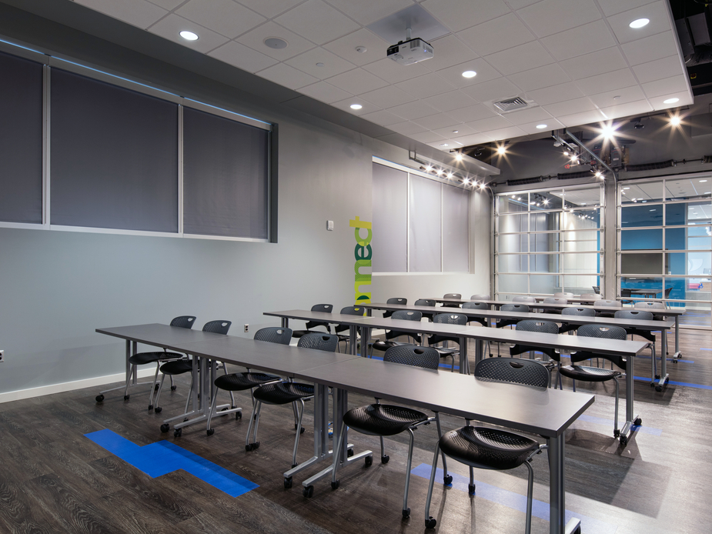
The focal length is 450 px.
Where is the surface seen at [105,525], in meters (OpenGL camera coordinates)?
(-1.39, -1.44, -2.65)

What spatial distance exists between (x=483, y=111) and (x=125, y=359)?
6.03m

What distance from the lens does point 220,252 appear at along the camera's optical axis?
6.85 metres

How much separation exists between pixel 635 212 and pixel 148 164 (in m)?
16.2

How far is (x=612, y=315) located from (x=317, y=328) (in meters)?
4.80

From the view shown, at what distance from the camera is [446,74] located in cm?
534

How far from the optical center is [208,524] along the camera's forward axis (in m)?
2.60

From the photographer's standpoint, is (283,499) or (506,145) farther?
(506,145)

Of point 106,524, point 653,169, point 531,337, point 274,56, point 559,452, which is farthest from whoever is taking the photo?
point 653,169

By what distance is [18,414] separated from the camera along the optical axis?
463cm

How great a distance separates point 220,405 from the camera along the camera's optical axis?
4772 millimetres

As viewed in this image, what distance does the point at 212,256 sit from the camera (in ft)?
22.1

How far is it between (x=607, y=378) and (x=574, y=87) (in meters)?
3.73

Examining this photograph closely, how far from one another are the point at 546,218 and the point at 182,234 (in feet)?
33.9

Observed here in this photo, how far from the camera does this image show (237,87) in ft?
22.8

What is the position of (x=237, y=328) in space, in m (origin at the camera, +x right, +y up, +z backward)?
(-1.81, -0.95, -7.10)

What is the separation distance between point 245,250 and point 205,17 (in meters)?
3.55

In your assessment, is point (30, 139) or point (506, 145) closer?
point (30, 139)

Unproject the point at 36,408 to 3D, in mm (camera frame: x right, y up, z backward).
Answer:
(-3209, -1425, -4833)

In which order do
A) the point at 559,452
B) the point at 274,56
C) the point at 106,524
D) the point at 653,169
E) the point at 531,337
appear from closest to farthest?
1. the point at 559,452
2. the point at 106,524
3. the point at 531,337
4. the point at 274,56
5. the point at 653,169

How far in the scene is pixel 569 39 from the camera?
4.34m

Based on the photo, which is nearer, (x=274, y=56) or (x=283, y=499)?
(x=283, y=499)

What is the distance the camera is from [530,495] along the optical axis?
2.16 metres
